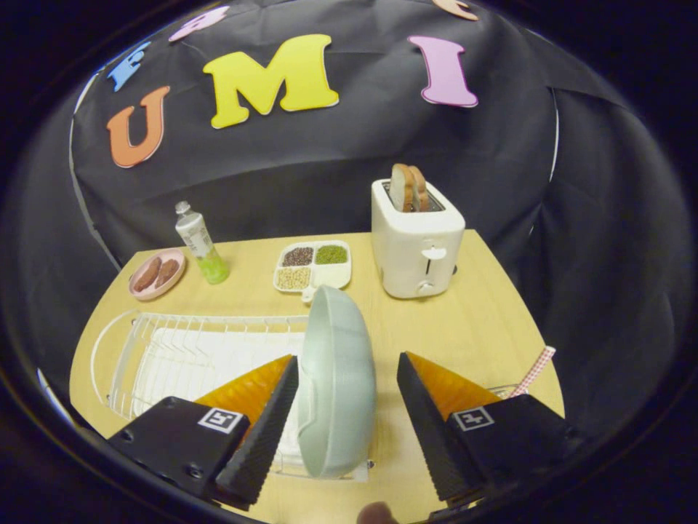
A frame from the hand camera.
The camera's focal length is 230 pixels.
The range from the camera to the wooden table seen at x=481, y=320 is 356 millimetres.
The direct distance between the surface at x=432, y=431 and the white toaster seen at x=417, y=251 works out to 301 millimetres.
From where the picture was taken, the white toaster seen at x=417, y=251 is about 342 millimetres away.
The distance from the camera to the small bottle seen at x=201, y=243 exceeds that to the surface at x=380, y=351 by 81 millimetres.
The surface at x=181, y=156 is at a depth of 484 millimetres.
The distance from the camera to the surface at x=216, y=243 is 647 millimetres.
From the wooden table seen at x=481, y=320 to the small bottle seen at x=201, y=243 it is 564 millimetres.
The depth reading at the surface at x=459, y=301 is 401 millimetres.
